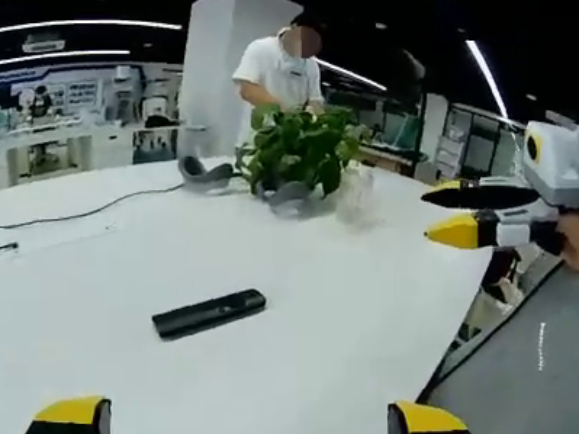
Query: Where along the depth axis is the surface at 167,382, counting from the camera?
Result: ~0.253 metres
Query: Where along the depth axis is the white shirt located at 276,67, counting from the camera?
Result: ~1.454 metres
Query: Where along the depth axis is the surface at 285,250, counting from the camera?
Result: ~0.567 metres
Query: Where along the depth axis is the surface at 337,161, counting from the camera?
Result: ~0.850 metres
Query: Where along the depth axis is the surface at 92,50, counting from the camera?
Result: ~3.404 metres
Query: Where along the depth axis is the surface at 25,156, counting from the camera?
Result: ~1.793 metres
